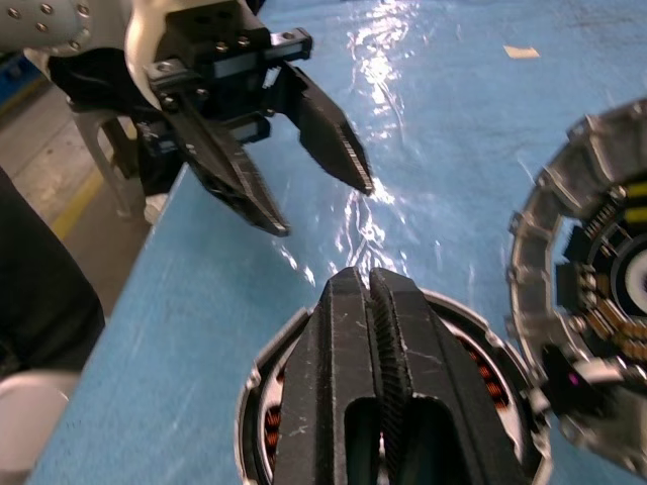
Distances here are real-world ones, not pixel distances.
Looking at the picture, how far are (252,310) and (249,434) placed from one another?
8.1 cm

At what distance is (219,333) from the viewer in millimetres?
193

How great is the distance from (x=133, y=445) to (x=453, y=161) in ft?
0.80

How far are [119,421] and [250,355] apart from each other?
6.0cm

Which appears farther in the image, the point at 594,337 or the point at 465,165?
the point at 465,165

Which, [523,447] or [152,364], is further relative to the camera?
[152,364]

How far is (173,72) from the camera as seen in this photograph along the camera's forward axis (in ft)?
0.53

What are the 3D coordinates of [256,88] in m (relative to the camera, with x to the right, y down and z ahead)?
(-0.030, -0.074, 0.189)

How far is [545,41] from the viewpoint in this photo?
396mm

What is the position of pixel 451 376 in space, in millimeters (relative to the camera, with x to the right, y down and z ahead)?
(21, 21, 64)

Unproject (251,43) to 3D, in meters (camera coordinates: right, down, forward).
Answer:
(-0.029, -0.085, 0.169)

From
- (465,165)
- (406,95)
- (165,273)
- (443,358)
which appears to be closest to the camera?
(443,358)

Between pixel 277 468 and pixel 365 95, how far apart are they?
0.34 metres

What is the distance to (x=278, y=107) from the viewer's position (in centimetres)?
20.1

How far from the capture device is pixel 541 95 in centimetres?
32.3

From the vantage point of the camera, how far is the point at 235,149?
6.08 inches

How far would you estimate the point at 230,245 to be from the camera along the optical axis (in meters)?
0.24

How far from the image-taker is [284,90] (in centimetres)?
19.3

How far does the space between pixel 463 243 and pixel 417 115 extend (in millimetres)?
147

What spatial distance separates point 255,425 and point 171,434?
0.176 ft

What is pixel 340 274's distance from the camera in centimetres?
9.2

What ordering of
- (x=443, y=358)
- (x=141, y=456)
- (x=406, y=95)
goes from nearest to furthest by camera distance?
(x=443, y=358), (x=141, y=456), (x=406, y=95)

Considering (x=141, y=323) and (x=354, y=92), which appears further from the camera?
(x=354, y=92)
